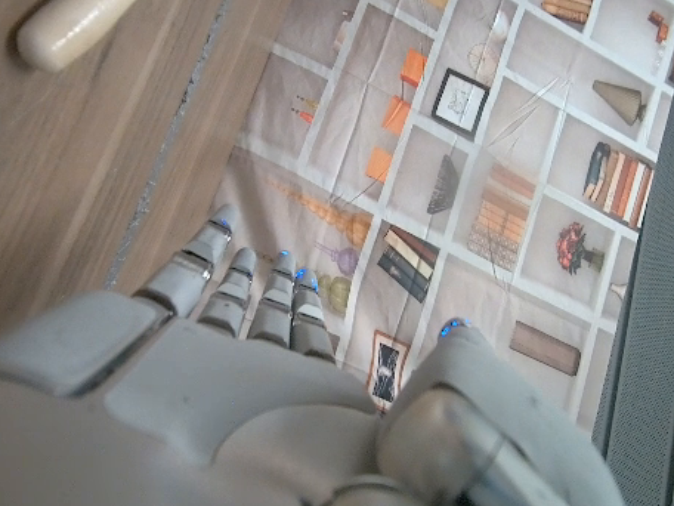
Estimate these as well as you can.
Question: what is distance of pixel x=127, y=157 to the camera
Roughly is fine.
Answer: 22 cm

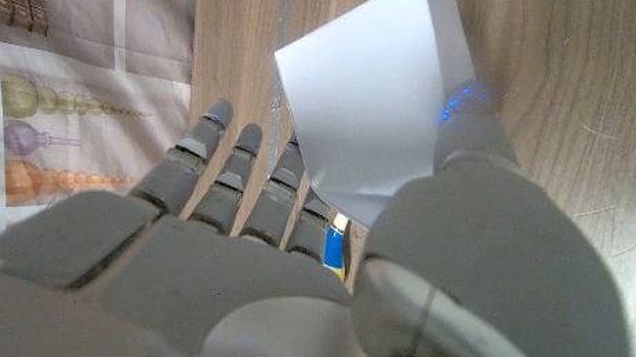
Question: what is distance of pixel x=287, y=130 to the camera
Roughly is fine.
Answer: 41 cm

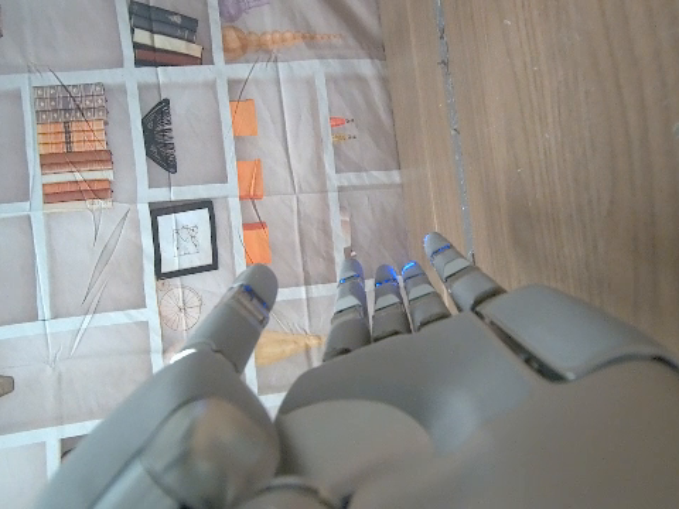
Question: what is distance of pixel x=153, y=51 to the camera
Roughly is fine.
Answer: 55 cm

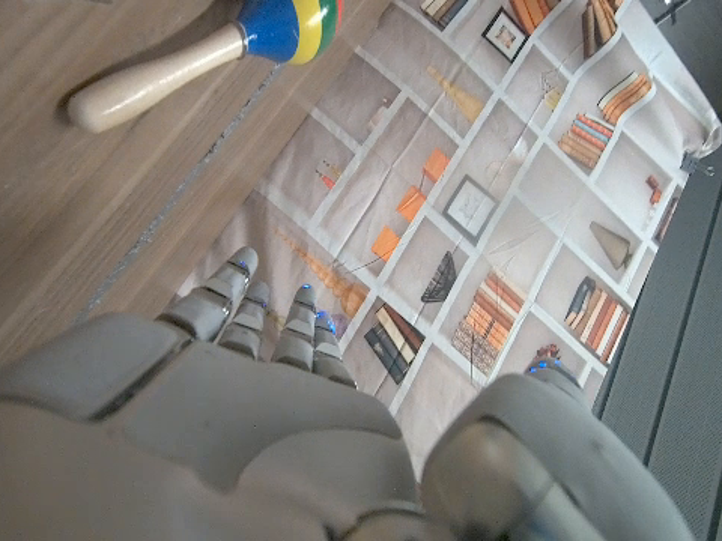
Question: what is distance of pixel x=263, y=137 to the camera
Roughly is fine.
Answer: 45 cm

